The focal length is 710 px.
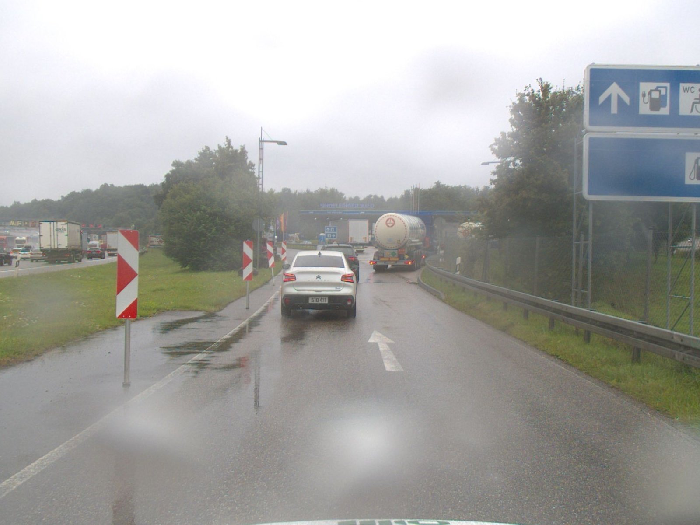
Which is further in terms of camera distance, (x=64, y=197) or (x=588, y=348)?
(x=588, y=348)

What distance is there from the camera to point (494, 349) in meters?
11.6

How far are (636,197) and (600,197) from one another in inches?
28.2

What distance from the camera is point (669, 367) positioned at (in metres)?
9.04

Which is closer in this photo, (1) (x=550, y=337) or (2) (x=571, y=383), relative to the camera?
(2) (x=571, y=383)

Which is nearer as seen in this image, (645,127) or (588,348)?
(588,348)

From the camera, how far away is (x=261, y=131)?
18.3 metres

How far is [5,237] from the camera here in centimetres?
794

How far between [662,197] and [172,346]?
1026 cm

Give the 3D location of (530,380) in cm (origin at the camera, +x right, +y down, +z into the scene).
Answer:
(225, 140, 879)

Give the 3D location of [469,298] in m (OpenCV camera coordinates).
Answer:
(3.55, 1.00, 20.90)

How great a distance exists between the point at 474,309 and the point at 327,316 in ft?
16.3

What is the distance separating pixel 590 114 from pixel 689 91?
79.1 inches

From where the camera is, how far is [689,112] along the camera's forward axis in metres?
13.9

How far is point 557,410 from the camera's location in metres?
7.13

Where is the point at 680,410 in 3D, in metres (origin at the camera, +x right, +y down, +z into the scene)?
(3.35, 1.43, 7.14)

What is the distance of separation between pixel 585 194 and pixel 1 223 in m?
10.6

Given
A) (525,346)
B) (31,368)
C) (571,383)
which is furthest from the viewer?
(525,346)

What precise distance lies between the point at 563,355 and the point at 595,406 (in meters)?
3.72

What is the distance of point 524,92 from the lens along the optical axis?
14.3 meters

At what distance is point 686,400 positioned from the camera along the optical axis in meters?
7.48

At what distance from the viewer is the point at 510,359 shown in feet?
34.0

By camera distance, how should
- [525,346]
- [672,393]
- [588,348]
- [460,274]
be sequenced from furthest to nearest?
[460,274] → [525,346] → [588,348] → [672,393]
